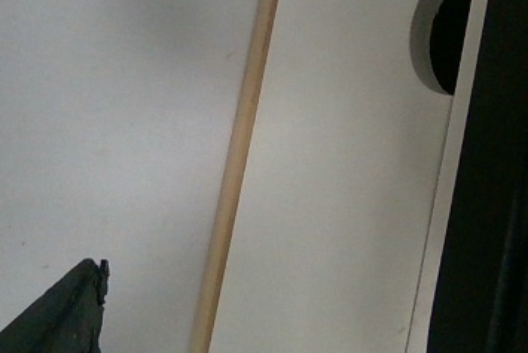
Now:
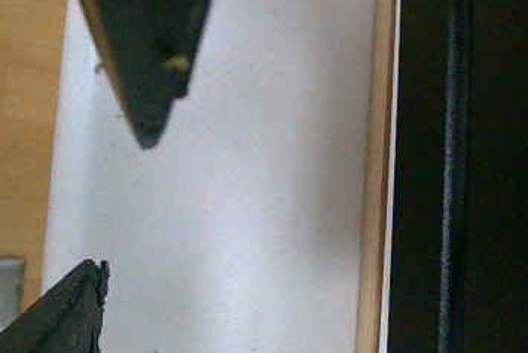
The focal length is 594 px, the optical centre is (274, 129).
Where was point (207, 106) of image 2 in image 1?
out of view
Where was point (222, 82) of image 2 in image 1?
out of view
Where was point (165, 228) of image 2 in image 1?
out of view
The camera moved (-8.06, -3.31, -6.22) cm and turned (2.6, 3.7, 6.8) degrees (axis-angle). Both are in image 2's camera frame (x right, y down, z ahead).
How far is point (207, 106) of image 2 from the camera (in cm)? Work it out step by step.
Same point in image 1: out of view, so can't triangulate
Depth by eye: about 28.9 cm
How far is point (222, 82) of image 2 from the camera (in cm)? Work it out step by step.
Same point in image 1: out of view, so can't triangulate
Depth by eye: about 29.4 cm
